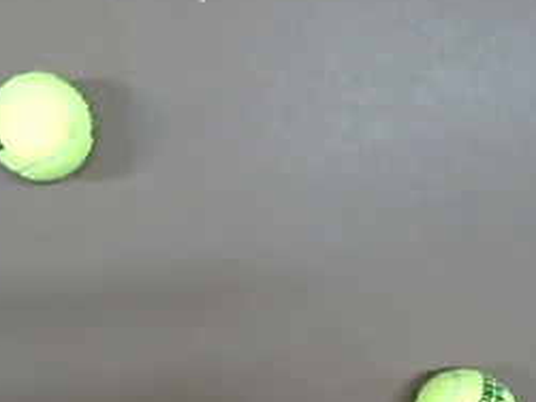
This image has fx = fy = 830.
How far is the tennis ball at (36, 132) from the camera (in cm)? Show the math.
Physical size ≈ 6.5 cm
Edges: (11, 170), (68, 85)
Apparent size = √((68 − 11)² + (170 − 85)²) = 102 px
Distance from the camera = focal length × physical size / apparent size = 830 × 6.5 / 102 = 52.9 cm
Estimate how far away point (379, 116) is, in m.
0.554
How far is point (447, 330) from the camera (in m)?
0.570
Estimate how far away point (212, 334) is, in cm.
57.3
